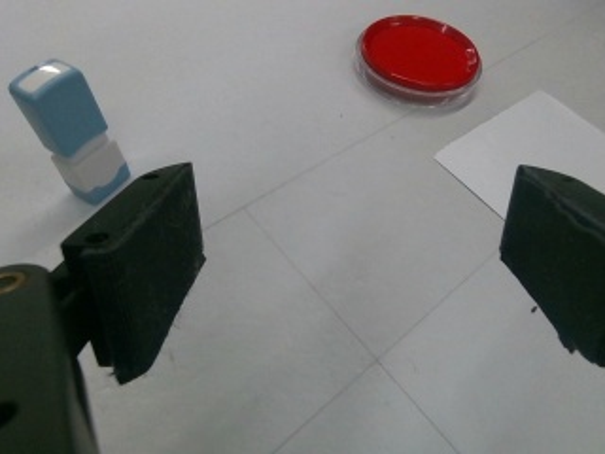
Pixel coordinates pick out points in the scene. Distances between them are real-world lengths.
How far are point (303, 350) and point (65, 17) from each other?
266mm

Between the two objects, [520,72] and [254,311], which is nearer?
[254,311]

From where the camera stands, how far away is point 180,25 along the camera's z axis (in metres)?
0.28

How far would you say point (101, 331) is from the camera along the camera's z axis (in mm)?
75

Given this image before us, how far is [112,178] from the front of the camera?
0.20m

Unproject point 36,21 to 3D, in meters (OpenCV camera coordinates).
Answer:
(-0.169, -0.131, 0.270)

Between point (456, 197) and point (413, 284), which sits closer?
point (413, 284)

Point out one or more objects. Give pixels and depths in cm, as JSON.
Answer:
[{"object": "small blue-and-white stamp", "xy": [70, 131], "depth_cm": 16.5}]

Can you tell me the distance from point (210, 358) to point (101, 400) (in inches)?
1.52

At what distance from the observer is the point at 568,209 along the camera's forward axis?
79mm

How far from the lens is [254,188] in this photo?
0.20 m

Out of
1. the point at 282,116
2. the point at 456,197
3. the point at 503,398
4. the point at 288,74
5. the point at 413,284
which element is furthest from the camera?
the point at 288,74

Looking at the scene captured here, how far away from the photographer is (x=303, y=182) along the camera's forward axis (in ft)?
0.68

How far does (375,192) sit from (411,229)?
2.7cm

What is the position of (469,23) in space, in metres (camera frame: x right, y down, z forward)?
(0.126, -0.153, 0.300)

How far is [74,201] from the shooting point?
194 mm

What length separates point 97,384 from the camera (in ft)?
0.49

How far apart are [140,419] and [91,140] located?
0.11 meters
